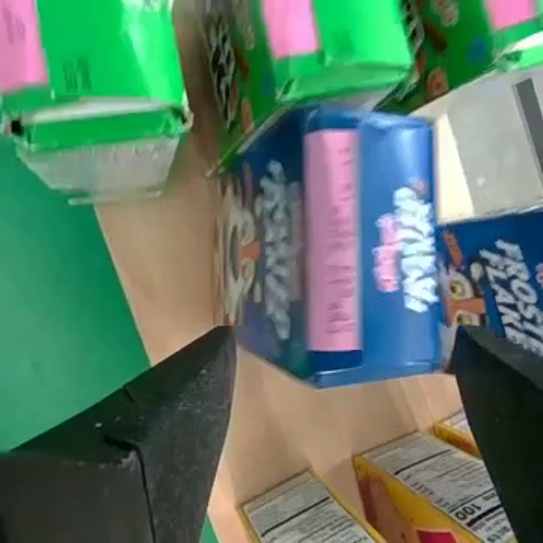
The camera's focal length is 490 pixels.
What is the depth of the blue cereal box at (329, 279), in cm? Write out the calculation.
Real size: about 6.9 cm
Edge pixels: (322, 108), (334, 386)
Apparent size = sqrt((334 - 322)^2 + (386 - 108)^2) = 278 px
Depth = focal length * real size / apparent size = 490 * 6.9 / 278 = 12.2 cm
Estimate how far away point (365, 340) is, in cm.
12.2
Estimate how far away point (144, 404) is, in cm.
6.9
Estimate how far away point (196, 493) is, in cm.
8.0
